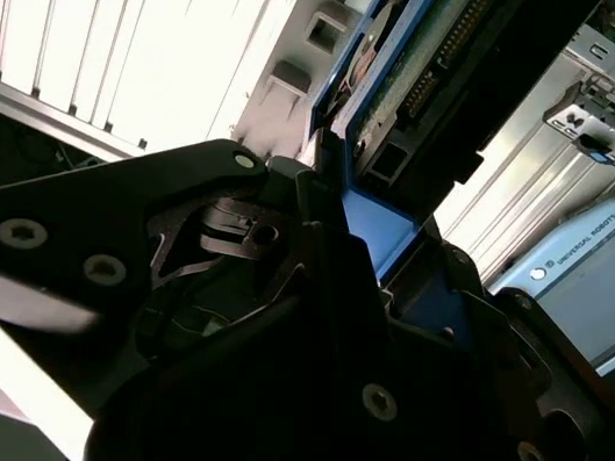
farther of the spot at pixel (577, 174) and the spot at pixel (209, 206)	spot at pixel (577, 174)
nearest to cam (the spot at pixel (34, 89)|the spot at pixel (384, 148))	spot at pixel (384, 148)
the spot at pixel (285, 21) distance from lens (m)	0.43
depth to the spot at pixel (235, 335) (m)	0.07
